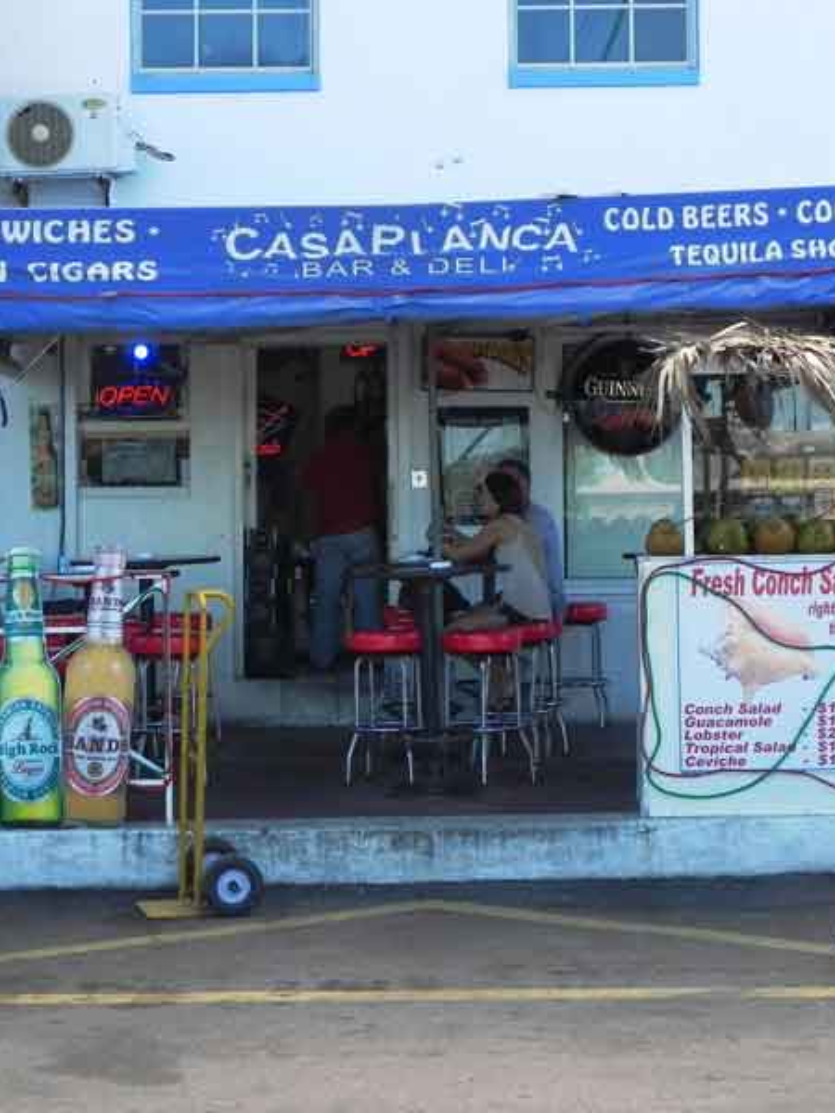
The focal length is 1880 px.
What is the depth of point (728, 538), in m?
8.398
